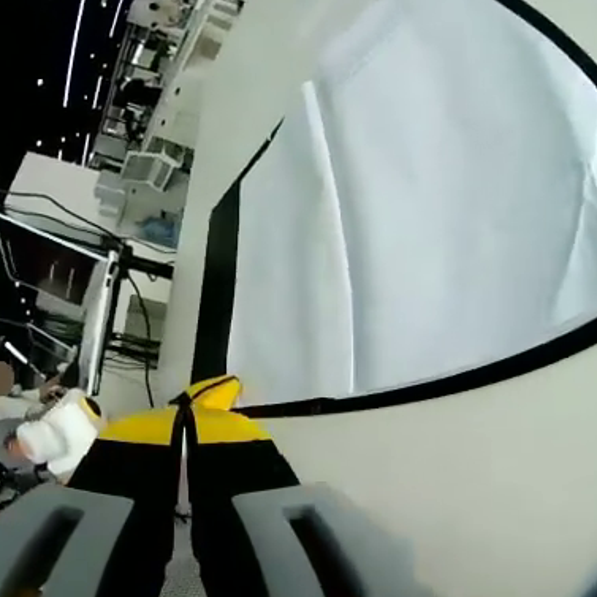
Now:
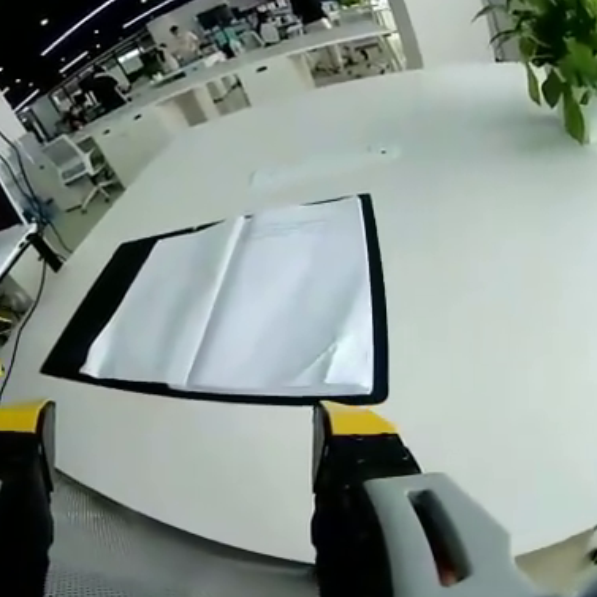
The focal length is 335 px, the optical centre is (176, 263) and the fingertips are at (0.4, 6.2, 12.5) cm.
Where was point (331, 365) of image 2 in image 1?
out of view
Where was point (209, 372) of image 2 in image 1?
[387, 353]
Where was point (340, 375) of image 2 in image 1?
out of view
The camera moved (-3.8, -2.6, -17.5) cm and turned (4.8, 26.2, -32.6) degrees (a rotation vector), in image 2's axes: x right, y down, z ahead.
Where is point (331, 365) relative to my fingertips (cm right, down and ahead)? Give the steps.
Match in image 1: out of view, so can't triangulate
Depth ≈ 26.8 cm
Right of the camera ≈ 13.9 cm
Down from the camera ≈ 9.1 cm
From the fingertips = (right, down, depth) - fingertips = (13.9, 9.1, 26.8) - (0.4, 6.2, 12.5) = (13.5, 2.9, 14.3) cm
Between the fingers? no
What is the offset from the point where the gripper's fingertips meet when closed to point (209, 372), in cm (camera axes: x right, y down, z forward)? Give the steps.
Match in image 1: (387, 353)
Lens distortion: too large to triangulate
Depth ≈ 33.4 cm
Right of the camera ≈ 3.4 cm
Down from the camera ≈ 11.4 cm
From the fingertips = (right, down, depth) - fingertips = (3.4, 11.4, 33.4) - (0.4, 6.2, 12.5) = (3.0, 5.2, 20.9) cm
Between the fingers? no
